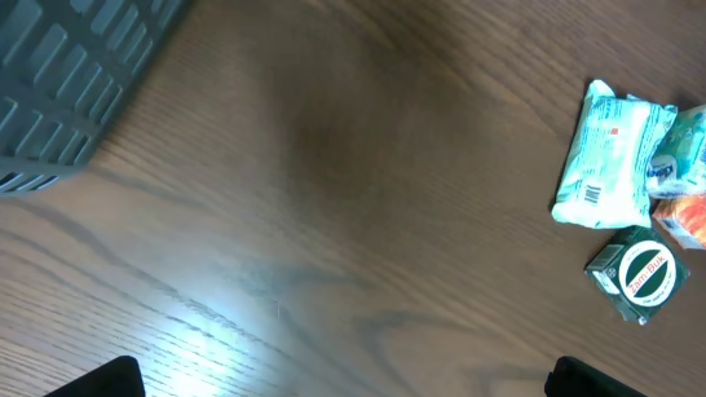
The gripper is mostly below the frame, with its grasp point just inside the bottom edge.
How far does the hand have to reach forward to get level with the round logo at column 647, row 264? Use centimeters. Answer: 23.7 cm
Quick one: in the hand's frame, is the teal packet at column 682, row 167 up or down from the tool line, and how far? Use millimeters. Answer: 26 mm down
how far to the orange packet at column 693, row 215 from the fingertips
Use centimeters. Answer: 39.9 cm
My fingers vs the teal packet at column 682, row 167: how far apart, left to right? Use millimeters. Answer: 270 mm right
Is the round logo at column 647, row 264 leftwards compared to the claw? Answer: Nope
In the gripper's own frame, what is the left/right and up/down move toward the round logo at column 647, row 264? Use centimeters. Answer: 25.9 cm right and 10.7 cm down
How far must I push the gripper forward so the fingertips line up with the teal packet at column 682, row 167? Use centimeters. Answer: 25.0 cm
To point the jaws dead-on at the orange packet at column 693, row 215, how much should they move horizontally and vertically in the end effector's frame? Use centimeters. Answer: 29.9 cm right and 6.9 cm down
